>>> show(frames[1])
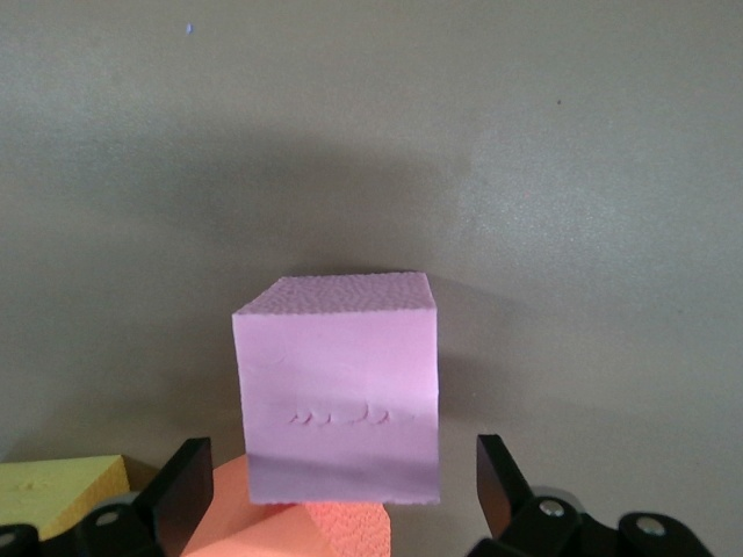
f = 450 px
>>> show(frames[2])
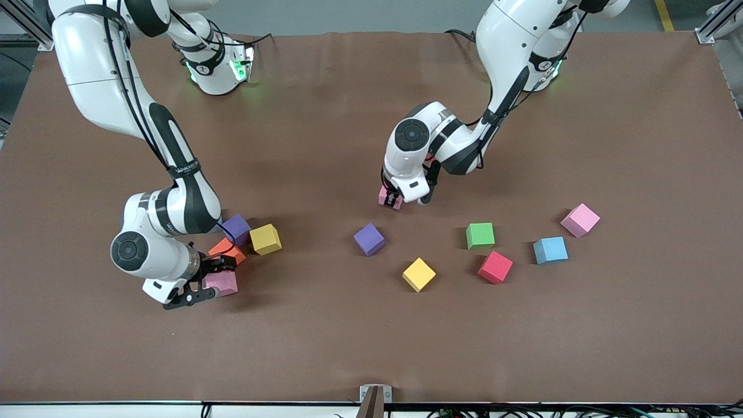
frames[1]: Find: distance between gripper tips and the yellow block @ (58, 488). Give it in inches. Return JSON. {"estimate_in": 5.1}
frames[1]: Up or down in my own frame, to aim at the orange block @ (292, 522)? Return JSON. {"estimate": "down"}
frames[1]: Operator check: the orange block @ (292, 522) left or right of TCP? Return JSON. {"estimate": "left"}
